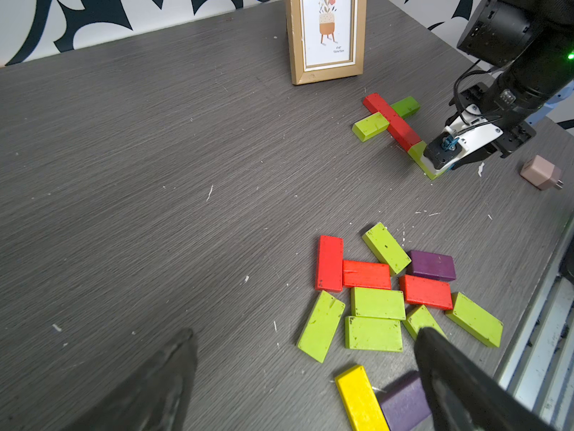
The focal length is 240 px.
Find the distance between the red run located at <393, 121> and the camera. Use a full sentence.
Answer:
Relative to the camera, the red run located at <393, 121> sits at a depth of 39.8 centimeters.
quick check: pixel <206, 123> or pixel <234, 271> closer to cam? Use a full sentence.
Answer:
Between pixel <206, 123> and pixel <234, 271>, the lens is nearest to pixel <234, 271>.
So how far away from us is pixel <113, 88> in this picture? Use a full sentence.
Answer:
The z-distance from the camera to pixel <113, 88> is 38.4 centimeters.
